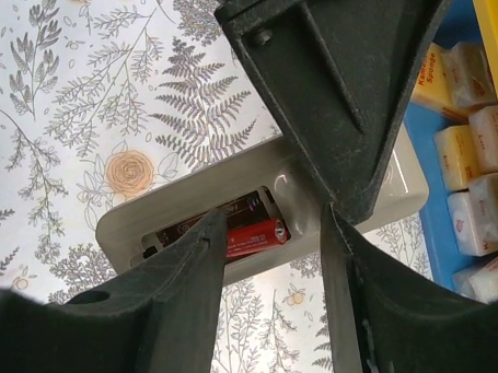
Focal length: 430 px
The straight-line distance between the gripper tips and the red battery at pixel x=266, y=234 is 12 millimeters.
